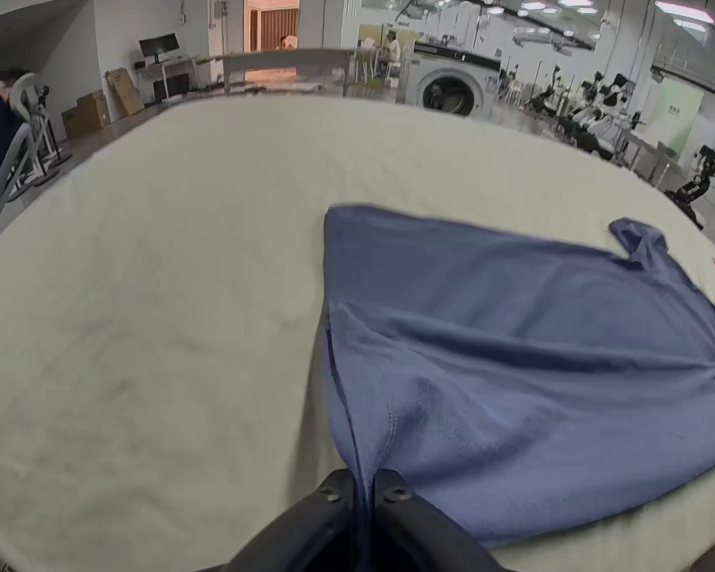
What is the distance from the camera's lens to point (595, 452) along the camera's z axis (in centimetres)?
14.8

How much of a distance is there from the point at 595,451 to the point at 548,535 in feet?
0.220

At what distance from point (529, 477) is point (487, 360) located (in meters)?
0.086

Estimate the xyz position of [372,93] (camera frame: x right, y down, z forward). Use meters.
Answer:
(0.221, -3.203, 4.621)

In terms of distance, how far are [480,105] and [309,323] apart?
2.206 meters

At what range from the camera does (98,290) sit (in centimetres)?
22.4

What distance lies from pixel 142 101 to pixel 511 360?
6.328 m

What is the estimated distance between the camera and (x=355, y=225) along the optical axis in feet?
1.052

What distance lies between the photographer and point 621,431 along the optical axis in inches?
6.26

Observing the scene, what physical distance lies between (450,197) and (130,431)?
42.7 cm

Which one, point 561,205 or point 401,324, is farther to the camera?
point 561,205

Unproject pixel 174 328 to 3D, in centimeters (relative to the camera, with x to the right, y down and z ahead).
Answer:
(-13.5, 2.7, 20.6)

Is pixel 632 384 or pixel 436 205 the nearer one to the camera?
pixel 632 384

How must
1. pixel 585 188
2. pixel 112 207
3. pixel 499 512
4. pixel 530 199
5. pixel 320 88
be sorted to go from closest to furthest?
pixel 499 512 < pixel 112 207 < pixel 530 199 < pixel 585 188 < pixel 320 88

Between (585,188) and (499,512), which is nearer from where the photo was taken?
(499,512)

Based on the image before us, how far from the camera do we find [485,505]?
0.127 meters

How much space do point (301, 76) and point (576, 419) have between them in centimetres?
680.5

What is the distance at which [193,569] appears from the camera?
99 millimetres

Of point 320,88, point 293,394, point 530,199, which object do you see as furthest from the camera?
point 320,88

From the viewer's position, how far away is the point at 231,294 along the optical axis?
23.7 cm

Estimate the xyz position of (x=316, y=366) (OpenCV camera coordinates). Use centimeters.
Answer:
(-2.7, 5.2, 19.9)

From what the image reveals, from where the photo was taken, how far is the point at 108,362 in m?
0.176

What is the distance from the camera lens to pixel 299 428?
168mm
